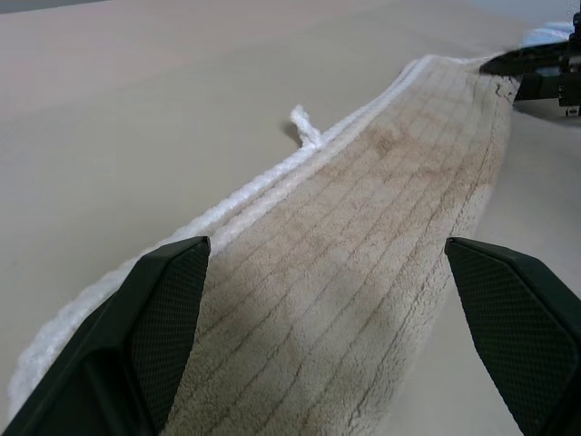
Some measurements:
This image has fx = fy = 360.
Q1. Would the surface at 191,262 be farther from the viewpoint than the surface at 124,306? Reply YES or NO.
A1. YES.

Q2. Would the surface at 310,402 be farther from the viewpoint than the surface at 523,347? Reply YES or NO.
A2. YES.

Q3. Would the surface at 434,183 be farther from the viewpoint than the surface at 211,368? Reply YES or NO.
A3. YES.

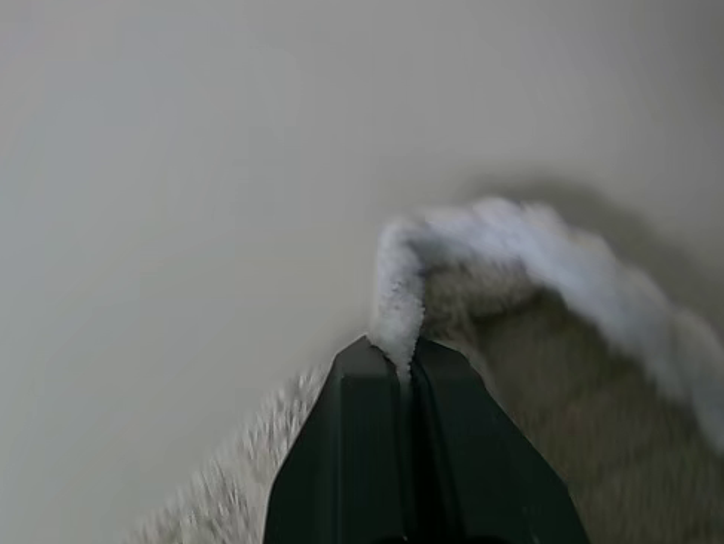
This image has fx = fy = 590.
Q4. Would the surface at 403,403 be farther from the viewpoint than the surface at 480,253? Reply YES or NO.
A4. NO.

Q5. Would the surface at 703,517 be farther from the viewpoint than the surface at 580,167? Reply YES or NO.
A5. NO.

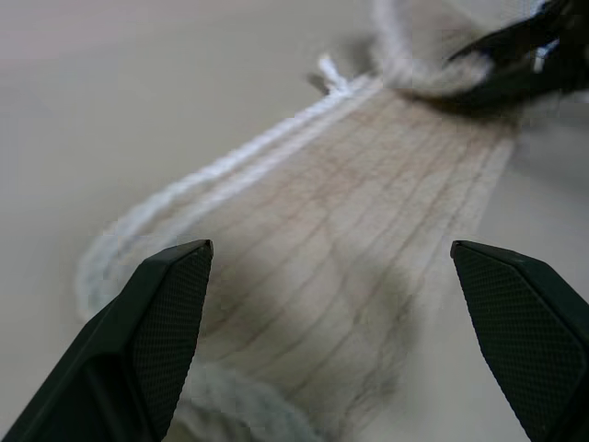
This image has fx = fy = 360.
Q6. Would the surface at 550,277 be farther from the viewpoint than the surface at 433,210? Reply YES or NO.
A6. NO.

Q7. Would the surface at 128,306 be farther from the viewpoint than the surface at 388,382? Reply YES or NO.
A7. NO.

